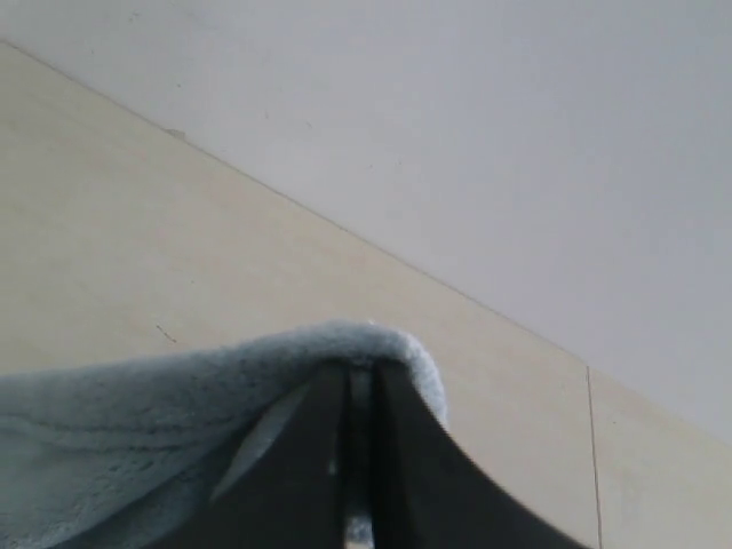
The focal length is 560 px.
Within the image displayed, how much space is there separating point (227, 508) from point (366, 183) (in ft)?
1.935

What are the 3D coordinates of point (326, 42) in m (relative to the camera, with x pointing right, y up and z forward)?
(-0.036, 0.201, 0.546)

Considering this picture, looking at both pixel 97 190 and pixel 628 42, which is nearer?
pixel 628 42

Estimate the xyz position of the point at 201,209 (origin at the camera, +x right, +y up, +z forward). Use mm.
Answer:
(-177, 46, 617)

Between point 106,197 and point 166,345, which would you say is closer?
point 166,345

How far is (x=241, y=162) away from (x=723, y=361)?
629mm

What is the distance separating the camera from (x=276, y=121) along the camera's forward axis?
0.622 metres

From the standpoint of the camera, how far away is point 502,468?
580mm

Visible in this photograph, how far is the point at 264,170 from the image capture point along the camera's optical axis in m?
0.671

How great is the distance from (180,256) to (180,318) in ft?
0.239

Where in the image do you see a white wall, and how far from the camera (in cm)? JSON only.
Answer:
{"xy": [515, 137], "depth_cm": 56.2}

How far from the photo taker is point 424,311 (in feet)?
2.209

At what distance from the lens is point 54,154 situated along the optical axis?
57.4 centimetres

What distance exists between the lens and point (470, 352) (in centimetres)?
66.4

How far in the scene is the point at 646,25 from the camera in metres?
0.466

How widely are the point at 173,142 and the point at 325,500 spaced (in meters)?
0.651

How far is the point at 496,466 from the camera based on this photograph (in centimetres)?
57.8

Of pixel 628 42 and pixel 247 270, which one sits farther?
pixel 247 270
